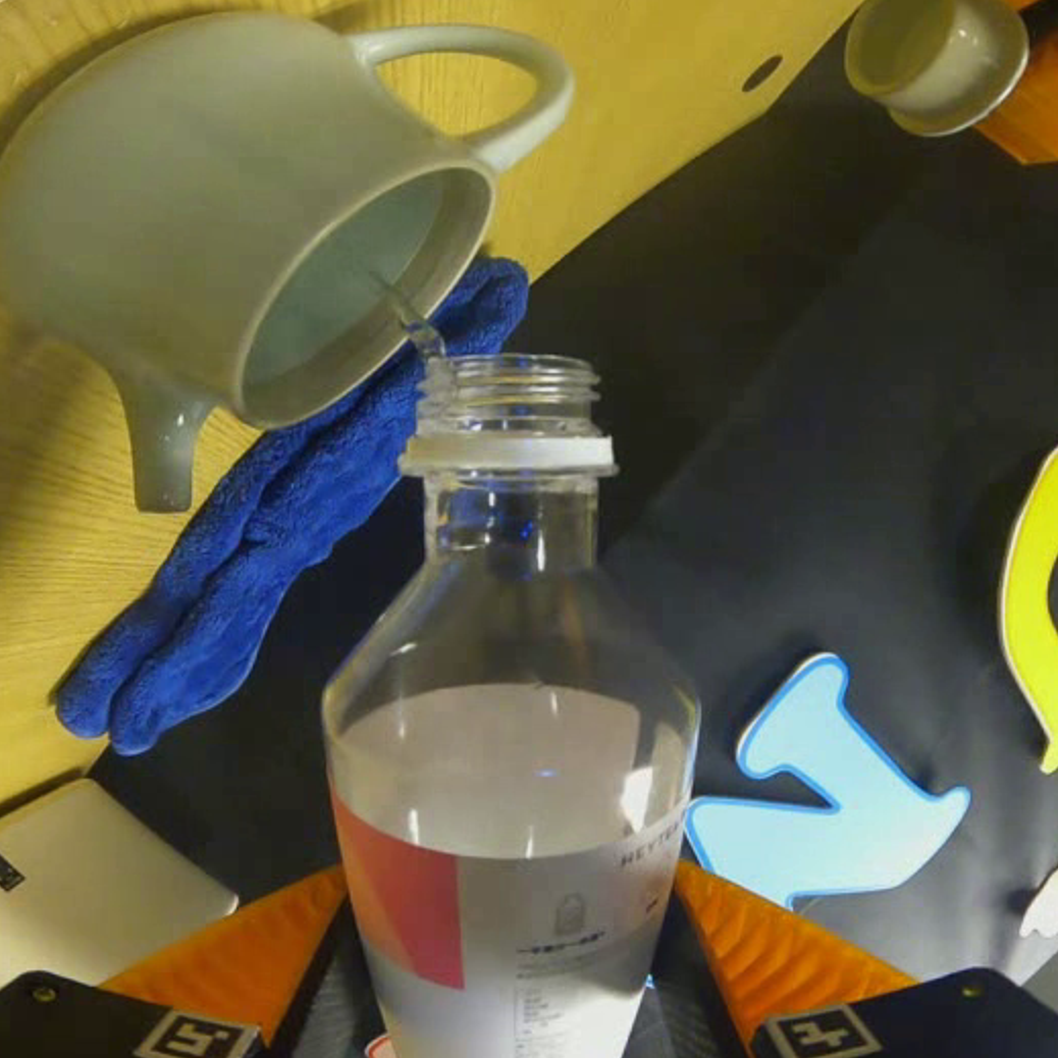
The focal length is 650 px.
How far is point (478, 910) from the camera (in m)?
0.081
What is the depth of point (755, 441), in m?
0.425
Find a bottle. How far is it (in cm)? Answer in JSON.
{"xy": [512, 704], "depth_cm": 8.4}
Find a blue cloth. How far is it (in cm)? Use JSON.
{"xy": [168, 659], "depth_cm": 28.0}
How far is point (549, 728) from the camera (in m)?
0.083
